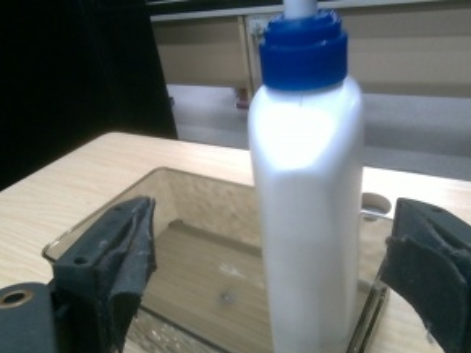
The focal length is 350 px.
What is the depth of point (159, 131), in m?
1.62
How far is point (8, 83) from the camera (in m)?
1.24
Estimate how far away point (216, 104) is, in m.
2.69
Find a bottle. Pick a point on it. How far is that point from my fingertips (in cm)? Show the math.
Where the fingertips would meet: at (266, 214), depth ≈ 11.2 cm
Bottle: at (305, 109), depth ≈ 13.1 cm
Ahead = object depth - fingertip depth = 13.1 - 11.2 = 1.9 cm
Right of the fingertips ≈ 1.6 cm
Down from the fingertips ≈ -3.8 cm
Total distance = √(ahead² + right² + down²) = √(1.9² + 1.6² + (-3.8)²) = 4.5 cm
